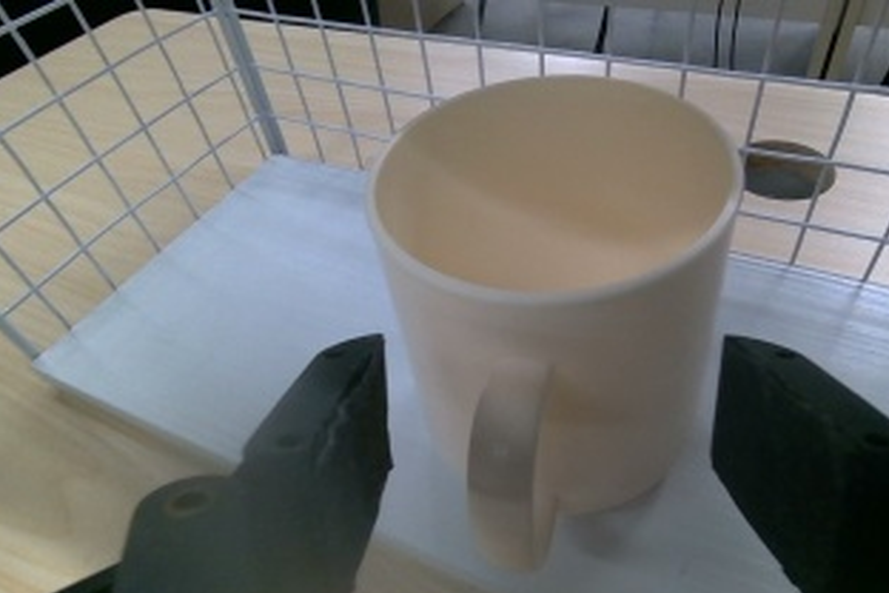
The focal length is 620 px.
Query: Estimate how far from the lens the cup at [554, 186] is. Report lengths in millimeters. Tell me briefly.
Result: The z-distance from the camera to the cup at [554, 186] is 175mm.
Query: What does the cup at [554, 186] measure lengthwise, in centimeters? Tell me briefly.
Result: From one end to the other, the cup at [554, 186] is roughly 11.1cm.
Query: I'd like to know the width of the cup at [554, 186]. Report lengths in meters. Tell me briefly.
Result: The physical width of the cup at [554, 186] comes out to 0.069m.
